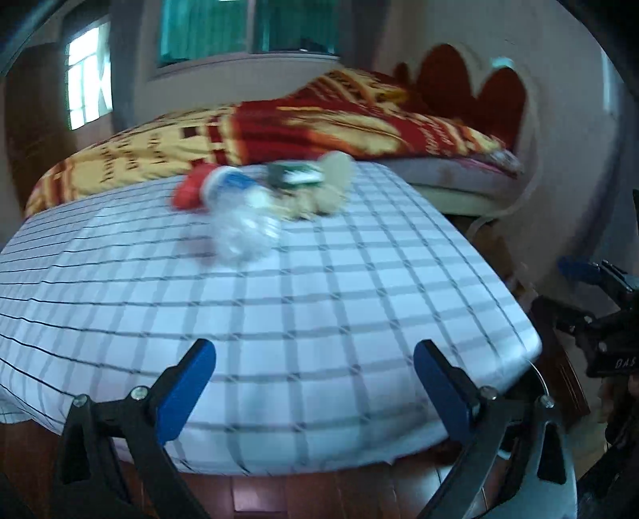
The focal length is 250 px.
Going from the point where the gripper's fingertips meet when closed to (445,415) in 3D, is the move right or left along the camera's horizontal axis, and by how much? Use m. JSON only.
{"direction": "right", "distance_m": 0.052}

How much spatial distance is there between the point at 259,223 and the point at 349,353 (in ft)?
0.50

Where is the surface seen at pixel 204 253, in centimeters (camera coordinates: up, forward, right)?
(2.3, 27.3, -13.0)

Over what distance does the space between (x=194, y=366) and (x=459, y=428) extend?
0.345 feet

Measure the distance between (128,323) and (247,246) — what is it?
14.8 centimetres

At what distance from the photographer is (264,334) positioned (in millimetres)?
194

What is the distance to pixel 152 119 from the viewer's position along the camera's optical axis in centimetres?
139.4

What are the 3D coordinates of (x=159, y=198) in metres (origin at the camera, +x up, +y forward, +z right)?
(0.145, 0.393, -0.297)

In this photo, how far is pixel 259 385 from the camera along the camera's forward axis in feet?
0.52

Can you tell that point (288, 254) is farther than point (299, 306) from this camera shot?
Yes

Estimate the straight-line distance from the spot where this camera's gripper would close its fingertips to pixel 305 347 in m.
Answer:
0.06

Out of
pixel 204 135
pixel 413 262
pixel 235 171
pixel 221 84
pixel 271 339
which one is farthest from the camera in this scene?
pixel 221 84

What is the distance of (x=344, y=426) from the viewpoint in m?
0.14

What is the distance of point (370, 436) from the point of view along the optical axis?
0.464 ft

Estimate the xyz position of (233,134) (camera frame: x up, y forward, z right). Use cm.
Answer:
(33.0, 49.4, -19.0)

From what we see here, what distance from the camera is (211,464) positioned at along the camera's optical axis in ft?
0.40

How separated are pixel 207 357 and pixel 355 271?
18.3 centimetres

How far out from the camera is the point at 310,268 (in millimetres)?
255

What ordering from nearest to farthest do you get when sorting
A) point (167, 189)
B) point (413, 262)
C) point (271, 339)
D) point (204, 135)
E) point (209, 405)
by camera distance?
point (209, 405) < point (271, 339) < point (413, 262) < point (167, 189) < point (204, 135)

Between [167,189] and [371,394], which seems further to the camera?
[167,189]

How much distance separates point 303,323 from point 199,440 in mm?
128

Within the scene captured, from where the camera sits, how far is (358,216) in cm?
34.1

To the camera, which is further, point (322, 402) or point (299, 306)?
point (299, 306)

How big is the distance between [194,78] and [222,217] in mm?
2014

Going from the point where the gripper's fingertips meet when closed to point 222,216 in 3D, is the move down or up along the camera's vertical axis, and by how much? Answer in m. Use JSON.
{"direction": "up", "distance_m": 0.090}

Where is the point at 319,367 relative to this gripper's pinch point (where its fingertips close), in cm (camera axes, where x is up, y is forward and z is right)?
(-3.6, 4.2, 0.6)

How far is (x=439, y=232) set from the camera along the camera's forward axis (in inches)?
12.64
